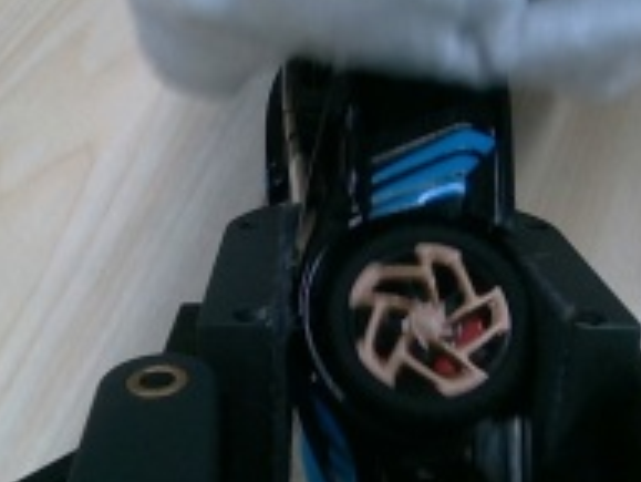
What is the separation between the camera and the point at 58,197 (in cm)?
16.1

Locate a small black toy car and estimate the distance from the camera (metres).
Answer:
(426,174), 0.080 metres

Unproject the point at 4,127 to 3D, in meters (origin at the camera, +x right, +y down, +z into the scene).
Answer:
(-0.076, -0.027, 0.171)

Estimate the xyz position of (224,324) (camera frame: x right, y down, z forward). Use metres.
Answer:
(-0.009, 0.008, 0.069)

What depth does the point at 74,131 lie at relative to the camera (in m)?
0.17

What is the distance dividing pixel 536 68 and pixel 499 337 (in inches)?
1.23

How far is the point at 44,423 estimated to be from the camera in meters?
0.14

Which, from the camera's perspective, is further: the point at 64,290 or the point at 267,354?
the point at 64,290

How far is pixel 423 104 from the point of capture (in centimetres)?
8.2

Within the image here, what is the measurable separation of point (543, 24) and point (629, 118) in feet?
0.31

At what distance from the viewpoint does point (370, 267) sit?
0.07 meters

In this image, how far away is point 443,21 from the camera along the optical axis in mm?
75

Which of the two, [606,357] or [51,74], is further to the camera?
[51,74]

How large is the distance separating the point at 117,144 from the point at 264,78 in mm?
38

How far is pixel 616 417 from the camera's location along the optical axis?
70 millimetres

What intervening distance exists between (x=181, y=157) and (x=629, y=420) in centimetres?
11.9

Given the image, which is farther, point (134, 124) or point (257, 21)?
point (134, 124)

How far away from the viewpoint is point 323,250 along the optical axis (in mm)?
78
